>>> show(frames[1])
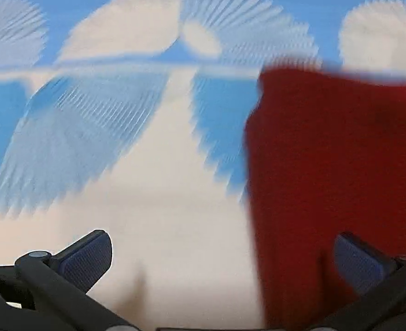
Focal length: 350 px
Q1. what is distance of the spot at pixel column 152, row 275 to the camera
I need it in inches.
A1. About 9.5 inches.

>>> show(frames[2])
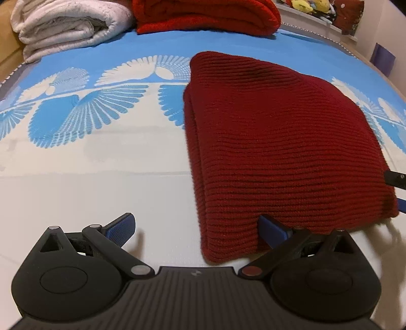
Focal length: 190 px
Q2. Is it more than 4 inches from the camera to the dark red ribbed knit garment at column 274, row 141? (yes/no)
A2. Yes.

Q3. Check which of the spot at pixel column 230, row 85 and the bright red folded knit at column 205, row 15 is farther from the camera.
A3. The bright red folded knit at column 205, row 15.

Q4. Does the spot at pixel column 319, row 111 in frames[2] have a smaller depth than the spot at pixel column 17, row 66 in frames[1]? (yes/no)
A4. Yes.

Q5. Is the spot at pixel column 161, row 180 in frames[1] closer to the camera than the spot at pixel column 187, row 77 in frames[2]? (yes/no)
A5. Yes.

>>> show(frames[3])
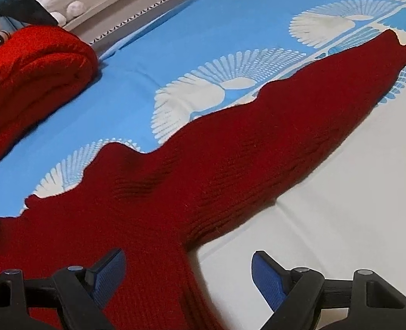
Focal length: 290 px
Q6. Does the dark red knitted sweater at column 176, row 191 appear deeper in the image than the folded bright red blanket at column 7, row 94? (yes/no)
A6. No.

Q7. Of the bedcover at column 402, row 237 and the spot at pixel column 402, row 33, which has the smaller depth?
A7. The bedcover at column 402, row 237.

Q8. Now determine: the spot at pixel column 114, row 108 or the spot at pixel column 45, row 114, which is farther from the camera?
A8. The spot at pixel column 45, row 114.

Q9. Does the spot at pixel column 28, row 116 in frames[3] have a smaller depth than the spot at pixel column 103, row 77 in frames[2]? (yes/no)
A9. No.

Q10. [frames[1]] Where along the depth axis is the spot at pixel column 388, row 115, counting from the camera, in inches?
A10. About 7.7 inches.

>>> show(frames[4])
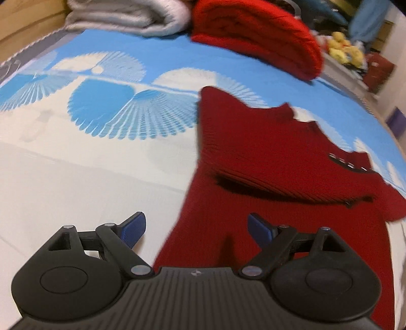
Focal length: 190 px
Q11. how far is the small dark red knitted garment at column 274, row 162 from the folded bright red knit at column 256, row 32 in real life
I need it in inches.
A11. About 22.2 inches.

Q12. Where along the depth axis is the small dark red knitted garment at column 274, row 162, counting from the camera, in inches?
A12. About 10.3 inches.

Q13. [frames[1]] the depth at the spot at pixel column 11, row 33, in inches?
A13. About 14.5 inches.

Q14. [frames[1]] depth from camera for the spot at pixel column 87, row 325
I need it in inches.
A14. About 2.6 inches.

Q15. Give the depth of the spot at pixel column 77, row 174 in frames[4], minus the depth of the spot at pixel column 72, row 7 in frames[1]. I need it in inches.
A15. -7.1 inches.

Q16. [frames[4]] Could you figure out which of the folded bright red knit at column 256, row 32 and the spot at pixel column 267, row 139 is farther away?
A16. The folded bright red knit at column 256, row 32.

